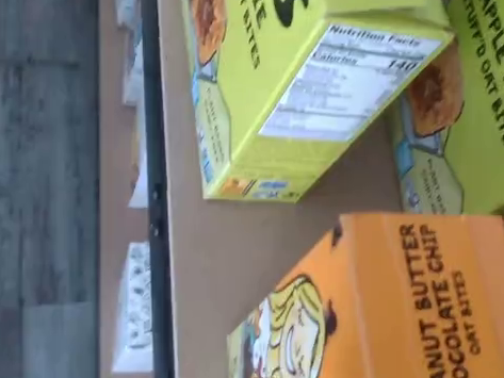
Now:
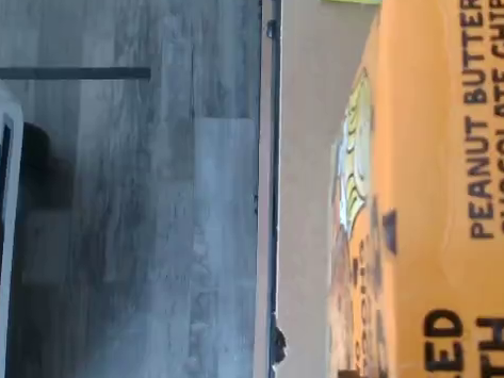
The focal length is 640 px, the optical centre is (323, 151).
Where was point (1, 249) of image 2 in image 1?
out of view
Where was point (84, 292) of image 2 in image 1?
out of view
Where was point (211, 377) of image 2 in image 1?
out of view
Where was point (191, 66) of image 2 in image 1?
[19, 251]
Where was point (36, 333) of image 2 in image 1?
out of view
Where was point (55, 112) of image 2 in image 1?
out of view
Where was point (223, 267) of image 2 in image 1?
out of view
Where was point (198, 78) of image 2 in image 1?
[27, 263]
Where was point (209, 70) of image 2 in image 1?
[40, 254]
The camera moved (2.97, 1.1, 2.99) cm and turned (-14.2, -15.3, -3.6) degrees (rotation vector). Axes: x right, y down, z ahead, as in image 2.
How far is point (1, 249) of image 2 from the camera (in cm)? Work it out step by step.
In image 1: out of view, so can't triangulate
Depth by eye ≈ 67.2 cm
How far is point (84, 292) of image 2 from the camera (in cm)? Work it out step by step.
In image 1: out of view, so can't triangulate
Depth by eye ≈ 93.3 cm
